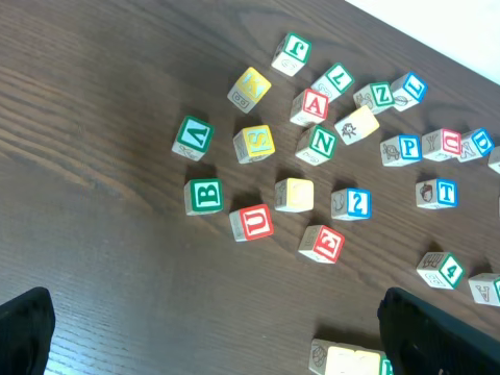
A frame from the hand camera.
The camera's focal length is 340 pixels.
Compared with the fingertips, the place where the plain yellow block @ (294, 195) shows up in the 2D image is higher.
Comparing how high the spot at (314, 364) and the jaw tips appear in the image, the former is lower.
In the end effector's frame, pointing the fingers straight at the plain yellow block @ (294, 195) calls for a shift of 81 millimeters right and 85 millimeters down.
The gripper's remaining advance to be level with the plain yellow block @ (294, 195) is 233 millimeters.
